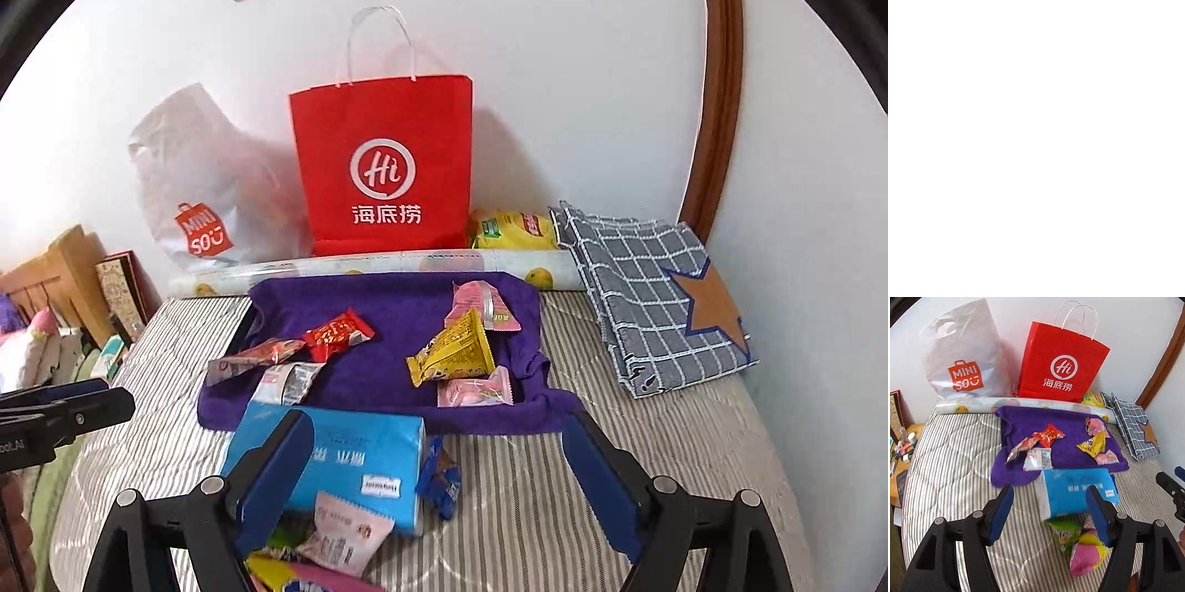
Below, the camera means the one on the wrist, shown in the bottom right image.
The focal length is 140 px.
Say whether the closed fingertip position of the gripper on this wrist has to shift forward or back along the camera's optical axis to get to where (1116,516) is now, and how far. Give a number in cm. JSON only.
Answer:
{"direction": "back", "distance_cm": 6.2}

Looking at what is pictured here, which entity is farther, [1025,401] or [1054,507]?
[1025,401]

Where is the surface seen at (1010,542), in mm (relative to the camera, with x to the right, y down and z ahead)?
(-51, 169, 197)

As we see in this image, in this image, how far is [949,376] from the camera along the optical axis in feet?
0.962

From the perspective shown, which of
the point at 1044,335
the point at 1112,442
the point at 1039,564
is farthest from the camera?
the point at 1112,442

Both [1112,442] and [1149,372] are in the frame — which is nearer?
[1112,442]

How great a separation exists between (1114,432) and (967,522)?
565mm

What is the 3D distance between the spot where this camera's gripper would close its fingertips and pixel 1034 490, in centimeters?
16.0

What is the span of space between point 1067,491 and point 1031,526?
3.78 inches

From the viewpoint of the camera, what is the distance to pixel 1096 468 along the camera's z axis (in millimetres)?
276

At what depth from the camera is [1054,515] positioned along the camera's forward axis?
19.8cm

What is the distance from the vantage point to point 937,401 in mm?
325

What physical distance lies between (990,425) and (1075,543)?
0.339m

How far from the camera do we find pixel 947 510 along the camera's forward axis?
8.00 inches

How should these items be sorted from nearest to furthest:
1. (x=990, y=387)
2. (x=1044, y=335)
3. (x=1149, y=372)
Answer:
(x=1044, y=335), (x=990, y=387), (x=1149, y=372)

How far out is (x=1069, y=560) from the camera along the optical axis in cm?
18.9

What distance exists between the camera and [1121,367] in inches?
19.56

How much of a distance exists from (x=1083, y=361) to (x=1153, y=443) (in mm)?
491

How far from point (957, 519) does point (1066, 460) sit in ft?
0.922

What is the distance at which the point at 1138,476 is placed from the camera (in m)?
0.371

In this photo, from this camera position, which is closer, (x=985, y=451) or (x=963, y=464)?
(x=963, y=464)

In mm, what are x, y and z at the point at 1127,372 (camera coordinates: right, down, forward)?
(434, -365, 517)

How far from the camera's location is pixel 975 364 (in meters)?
0.280

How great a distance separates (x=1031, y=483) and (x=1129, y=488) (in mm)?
291

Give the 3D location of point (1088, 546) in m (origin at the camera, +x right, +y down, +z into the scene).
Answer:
(0.078, 0.161, 0.167)

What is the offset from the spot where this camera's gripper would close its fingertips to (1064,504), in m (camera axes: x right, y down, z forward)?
(0.032, 0.056, 0.082)

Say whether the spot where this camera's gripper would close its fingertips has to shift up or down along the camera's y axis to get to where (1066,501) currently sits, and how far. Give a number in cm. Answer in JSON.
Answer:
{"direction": "down", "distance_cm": 5.2}
